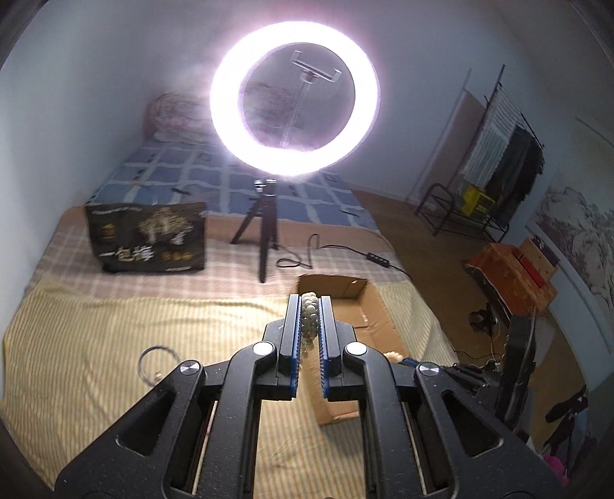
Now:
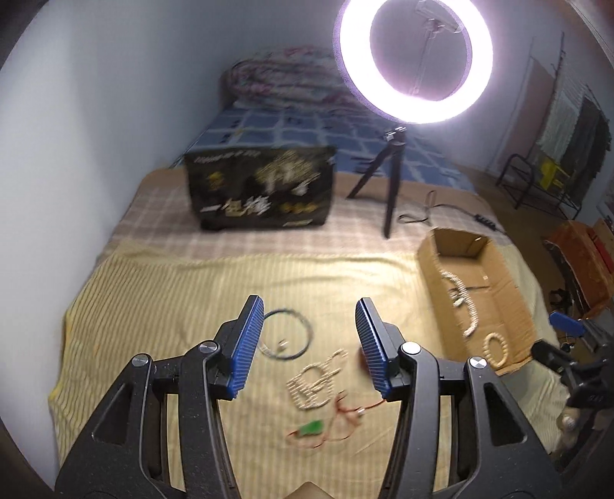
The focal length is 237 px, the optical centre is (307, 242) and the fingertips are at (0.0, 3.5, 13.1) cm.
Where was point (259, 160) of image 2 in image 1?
[142, 215]
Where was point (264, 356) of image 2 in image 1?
[145, 383]
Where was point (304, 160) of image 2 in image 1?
[179, 215]
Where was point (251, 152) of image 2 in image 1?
[134, 208]
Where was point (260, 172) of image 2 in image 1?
[142, 225]
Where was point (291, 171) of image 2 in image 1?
[168, 224]
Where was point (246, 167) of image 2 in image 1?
[131, 221]
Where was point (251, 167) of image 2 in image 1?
[135, 220]
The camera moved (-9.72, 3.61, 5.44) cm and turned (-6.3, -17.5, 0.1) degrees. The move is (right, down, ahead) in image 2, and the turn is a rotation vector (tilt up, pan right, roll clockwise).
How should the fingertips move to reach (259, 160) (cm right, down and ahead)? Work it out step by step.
In image 1: (142, 215)
Lens distortion: large, but it mostly cancels out here
Without the rotation = (142, 215) rotated by (6.3, 17.5, -0.1) degrees = (231, 194)
Disparity in y = 194 - 160 = 34 px
Pixels from centre = 194 - 242 = -48 px
Depth = (focal length · move down - pixels from centre · move ahead) / disparity = (237 · 3.61 - (-48) · 5.44) / 34 = (855.57 - (-261.12)) / 34 = 1116.69 / 34 = 32.8 cm
Right of the camera ≈ -7.0 cm
Down from the camera ≈ -12.0 cm
From the fingertips = (right, down, depth) - fingertips = (-7.0, -12.0, 32.8) - (0.0, 3.5, 13.1) = (-7.0, -15.5, 19.7) cm
Between the fingers? no
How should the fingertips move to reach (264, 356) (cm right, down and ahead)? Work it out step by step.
In image 1: (145, 383)
Lens distortion: too large to triangulate
Estimated depth ≈ 26.3 cm
Right of the camera ≈ -5.2 cm
Down from the camera ≈ 13.9 cm
From the fingertips = (right, down, depth) - fingertips = (-5.2, 13.9, 26.3) - (0.0, 3.5, 13.1) = (-5.2, 10.4, 13.2) cm
Between the fingers? no
